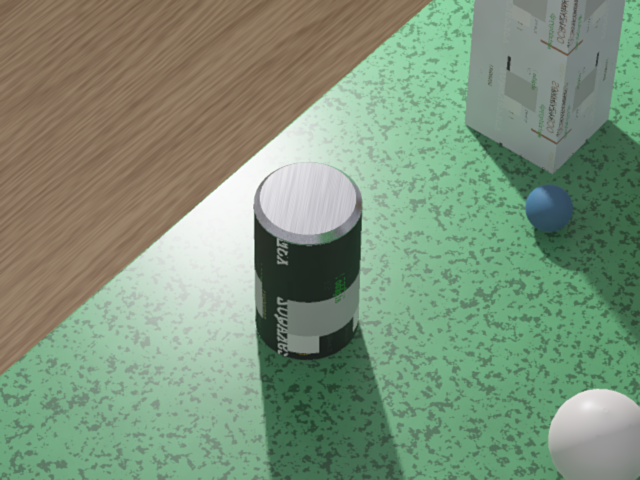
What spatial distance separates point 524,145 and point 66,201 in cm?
115.8

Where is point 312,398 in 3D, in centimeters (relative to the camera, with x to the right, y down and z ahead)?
(-0.5, 9.9, 155.7)

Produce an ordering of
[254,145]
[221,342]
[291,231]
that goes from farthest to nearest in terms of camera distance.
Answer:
1. [254,145]
2. [221,342]
3. [291,231]

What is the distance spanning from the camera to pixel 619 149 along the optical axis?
1.695 m

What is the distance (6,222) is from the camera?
8.983 feet

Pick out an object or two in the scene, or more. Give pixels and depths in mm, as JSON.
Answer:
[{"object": "ball", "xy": [596, 437], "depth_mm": 1469}]

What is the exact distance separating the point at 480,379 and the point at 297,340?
11.8 cm

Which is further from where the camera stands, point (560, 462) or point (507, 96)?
point (507, 96)

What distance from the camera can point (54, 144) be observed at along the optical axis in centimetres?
281.4

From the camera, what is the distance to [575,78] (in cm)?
162.4

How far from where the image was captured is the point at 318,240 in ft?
4.868

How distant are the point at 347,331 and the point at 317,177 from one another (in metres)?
0.111

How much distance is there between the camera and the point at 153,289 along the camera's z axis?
1.612 meters

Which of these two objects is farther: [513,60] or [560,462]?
[513,60]

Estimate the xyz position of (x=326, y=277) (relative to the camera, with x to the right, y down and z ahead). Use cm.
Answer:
(0.4, 2.3, 151.1)

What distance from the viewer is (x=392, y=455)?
5.017 feet

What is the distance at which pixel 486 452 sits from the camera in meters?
1.531

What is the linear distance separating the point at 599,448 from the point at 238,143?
139.2cm
